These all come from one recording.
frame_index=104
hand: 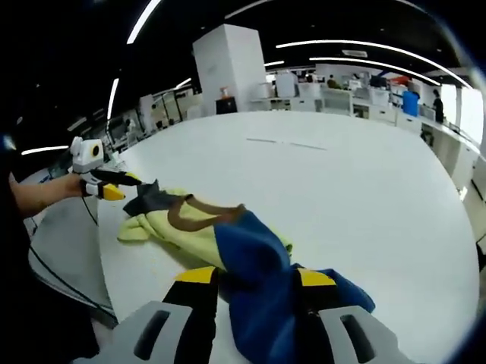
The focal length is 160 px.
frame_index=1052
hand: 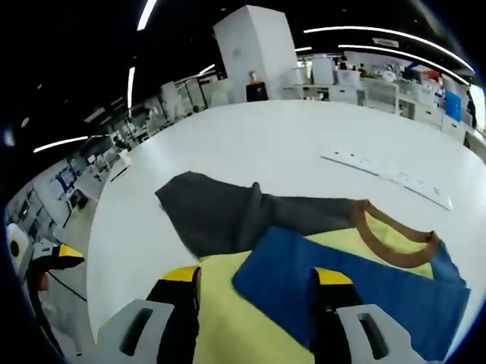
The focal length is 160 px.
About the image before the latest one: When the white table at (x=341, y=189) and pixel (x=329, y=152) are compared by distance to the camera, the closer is the white table at (x=341, y=189).
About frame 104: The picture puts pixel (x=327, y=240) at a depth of 18.2 cm.
